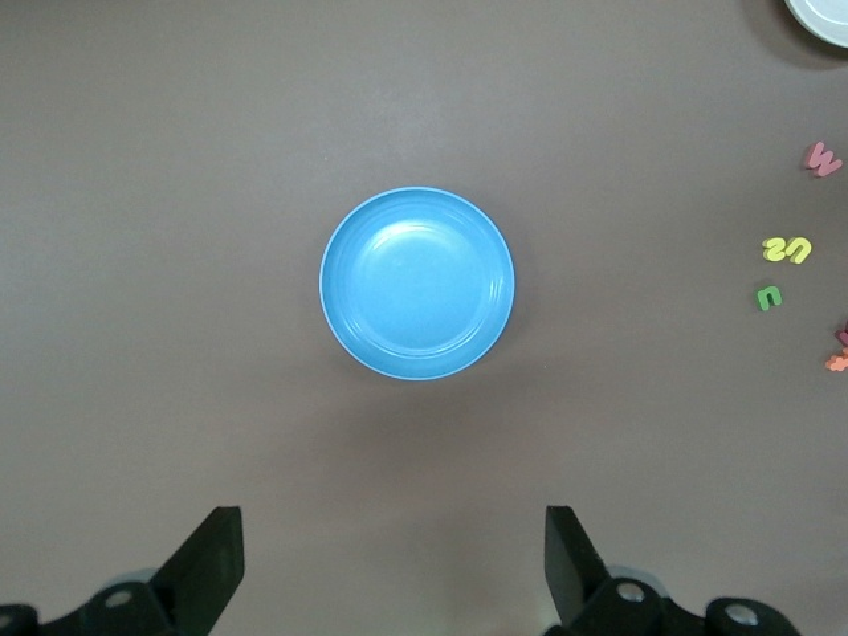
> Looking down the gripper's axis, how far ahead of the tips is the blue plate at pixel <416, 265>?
Roughly 38 centimeters ahead of the tips.
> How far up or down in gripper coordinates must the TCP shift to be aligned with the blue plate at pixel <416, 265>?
Move 9 centimeters up.
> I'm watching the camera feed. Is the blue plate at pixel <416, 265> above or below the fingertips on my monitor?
The blue plate at pixel <416, 265> appears above the fingertips in the picture.
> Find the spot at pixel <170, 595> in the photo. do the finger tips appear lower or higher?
The finger tips are higher in the photo.
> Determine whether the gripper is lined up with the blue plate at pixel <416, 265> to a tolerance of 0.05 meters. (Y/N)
N
